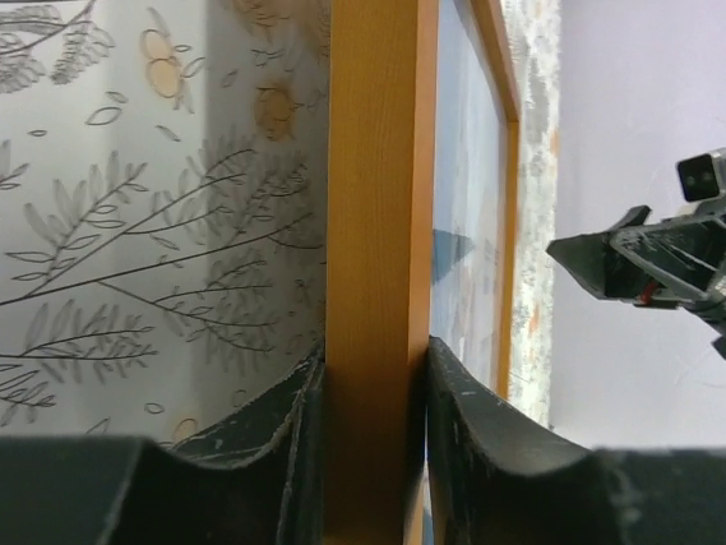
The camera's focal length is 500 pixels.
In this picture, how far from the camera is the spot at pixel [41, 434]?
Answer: Approximately 11.0 cm
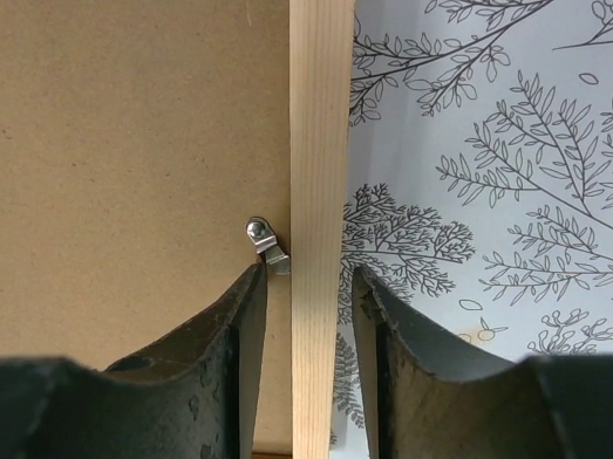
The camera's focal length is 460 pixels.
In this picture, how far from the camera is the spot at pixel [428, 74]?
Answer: Approximately 12.7 cm
